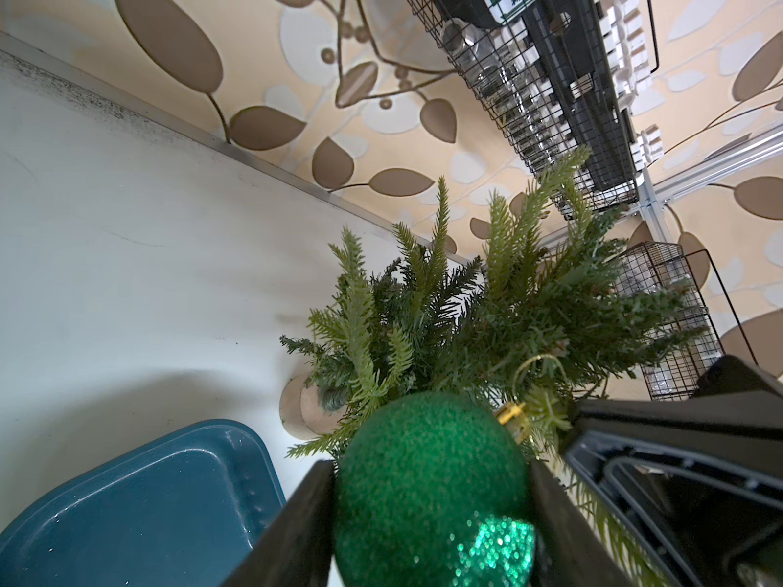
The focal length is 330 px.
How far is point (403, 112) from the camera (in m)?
0.460
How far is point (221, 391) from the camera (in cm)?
34.7
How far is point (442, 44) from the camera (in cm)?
21.7
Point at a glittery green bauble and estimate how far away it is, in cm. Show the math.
Location: (432, 480)
Endpoints: (336, 489), (527, 489)
Size in pixels = 527 − 336 = 191 px
True size ≈ 4.5 cm
Distance = focal length × true size / size in pixels = 330 × 4.5 / 191 = 7.8 cm
